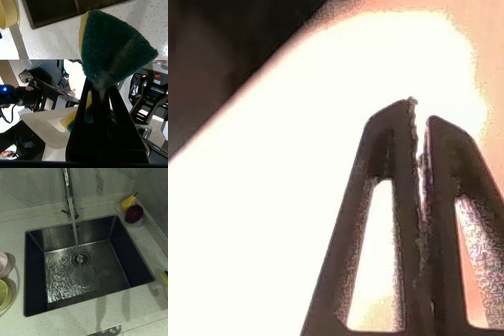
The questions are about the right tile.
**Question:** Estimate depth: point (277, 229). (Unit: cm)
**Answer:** 31.8 cm

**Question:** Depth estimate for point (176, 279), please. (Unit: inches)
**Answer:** 12.6 in

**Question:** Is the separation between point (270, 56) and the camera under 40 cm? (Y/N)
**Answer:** Y

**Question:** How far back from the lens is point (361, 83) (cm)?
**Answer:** 30.6 cm

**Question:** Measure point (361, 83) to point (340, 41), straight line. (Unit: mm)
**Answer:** 21 mm

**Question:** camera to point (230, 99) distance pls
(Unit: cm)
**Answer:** 30.6 cm

